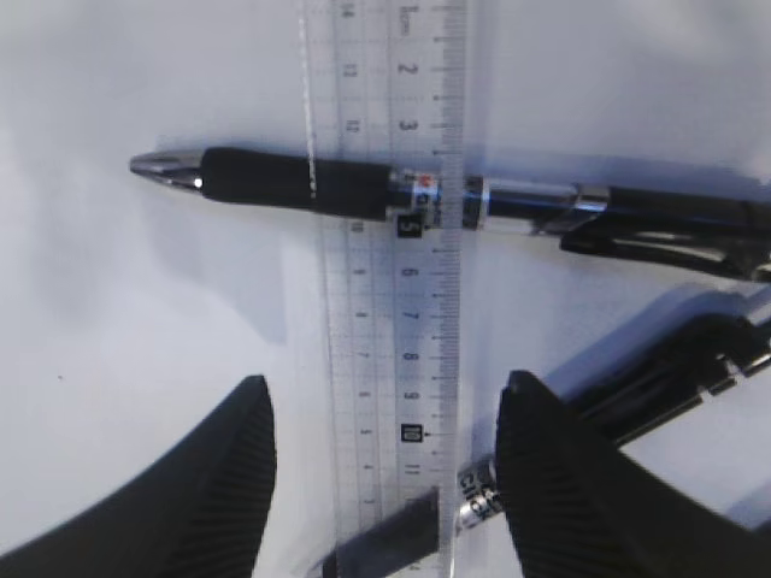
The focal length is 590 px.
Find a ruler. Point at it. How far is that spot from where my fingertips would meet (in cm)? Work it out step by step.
Where the fingertips would meet: at (381, 389), depth ≈ 12.1 cm
Ruler: at (383, 59), depth ≈ 11.8 cm
Forward = object depth - fingertip depth = 11.8 - 12.1 = -0.3 cm
Right of the fingertips ≈ 0.0 cm
Down from the fingertips ≈ -6.6 cm
Distance = sqrt(forward^2 + right^2 + down^2) = sqrt((-0.3)^2 + 0.0^2 + (-6.6)^2) = 6.6 cm
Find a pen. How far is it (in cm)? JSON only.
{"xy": [711, 235], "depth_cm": 11.7}
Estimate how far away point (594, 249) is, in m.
0.121
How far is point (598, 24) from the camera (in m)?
0.113
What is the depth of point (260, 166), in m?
0.121
